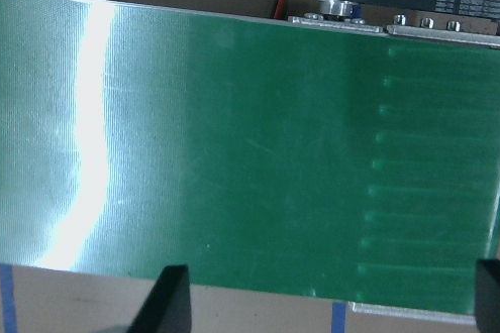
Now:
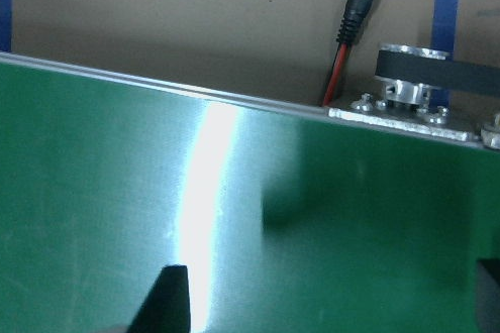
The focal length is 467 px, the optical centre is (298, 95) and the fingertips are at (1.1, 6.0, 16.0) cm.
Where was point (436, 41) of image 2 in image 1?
out of view
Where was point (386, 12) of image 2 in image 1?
out of view
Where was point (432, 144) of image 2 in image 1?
[358, 36]
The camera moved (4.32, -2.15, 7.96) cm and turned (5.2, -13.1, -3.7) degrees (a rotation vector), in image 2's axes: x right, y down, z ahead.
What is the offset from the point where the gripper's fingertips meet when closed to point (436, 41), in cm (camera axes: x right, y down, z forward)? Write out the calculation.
Same point in image 1: out of view, so can't triangulate
Estimated depth ≈ 21.1 cm
Right of the camera = (x − centre x) × depth ÷ focal length = (436 − 298) × 21.1 ÷ 467 = 6.2 cm
Down from the camera = (y − centre y) × depth ÷ focal length = (41 − 95) × 21.1 ÷ 467 = -2.4 cm
From the fingertips = (right, down, depth) − fingertips = (6.2, -2.4, 21.1) − (1.1, 6.0, 16.0) = (5.1, -8.4, 5.1) cm
Would closing now pinch that exact spot? no
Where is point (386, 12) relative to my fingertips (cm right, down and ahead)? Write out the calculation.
Same point in image 1: out of view, so can't triangulate
Estimated depth ≈ 21.6 cm
Right of the camera = (x − centre x) × depth ÷ focal length = (386 − 298) × 21.6 ÷ 467 = 4.1 cm
Down from the camera = (y − centre y) × depth ÷ focal length = (12 − 95) × 21.6 ÷ 467 = -3.8 cm
From the fingertips = (right, down, depth) − fingertips = (4.1, -3.8, 21.6) − (1.1, 6.0, 16.0) = (3.0, -9.8, 5.6) cm
Would closing now pinch that exact spot? no
